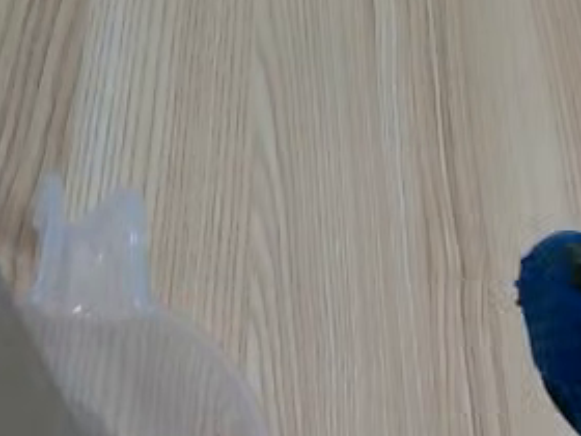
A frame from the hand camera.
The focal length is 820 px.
| camera-to-point at (322, 281) distance | 34 centimeters. |
| distance camera to the point at (463, 287) | 37 centimeters. |
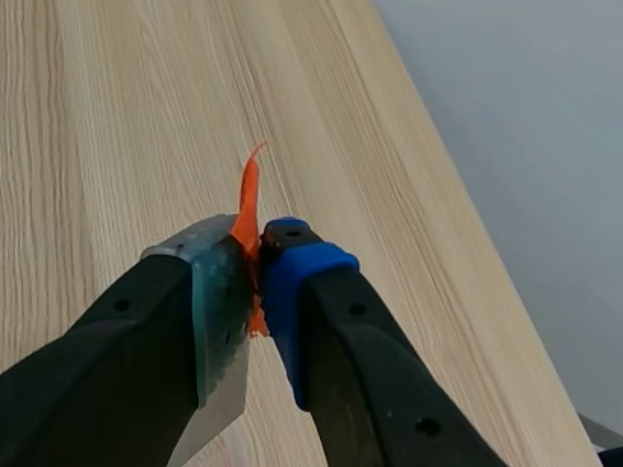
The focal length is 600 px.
| camera-to-point at (355, 310) distance | 9 centimeters. |
| distance camera to the point at (490, 428) | 50 centimeters. |
